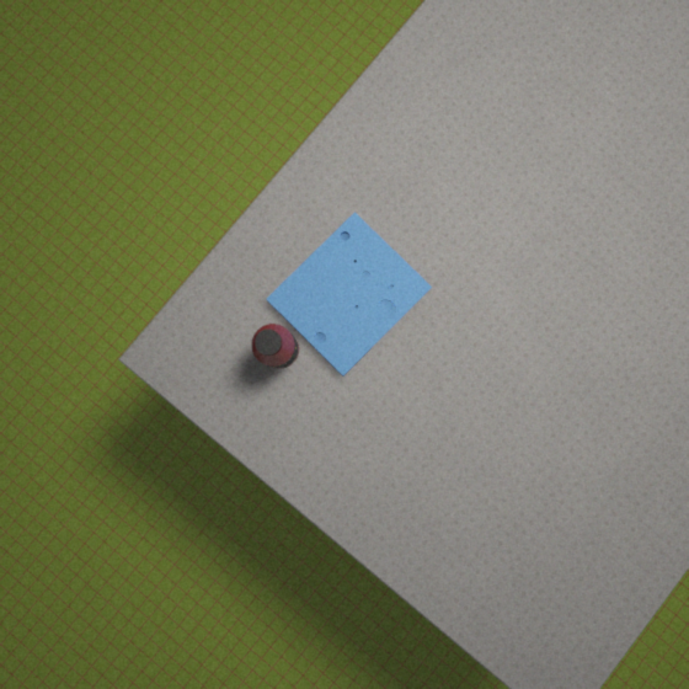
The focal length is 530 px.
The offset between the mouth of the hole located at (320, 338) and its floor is 0.007 m.
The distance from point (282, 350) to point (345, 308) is 0.129 m.
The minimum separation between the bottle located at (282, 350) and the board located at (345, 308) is 0.009 m.
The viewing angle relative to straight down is 5 degrees.
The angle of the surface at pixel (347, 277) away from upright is 90 degrees.
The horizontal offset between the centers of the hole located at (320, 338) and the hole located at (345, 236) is 0.144 m.
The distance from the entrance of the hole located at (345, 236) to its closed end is 0.009 m.
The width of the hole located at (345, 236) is 0.013 m.
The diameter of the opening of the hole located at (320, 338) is 0.016 m.
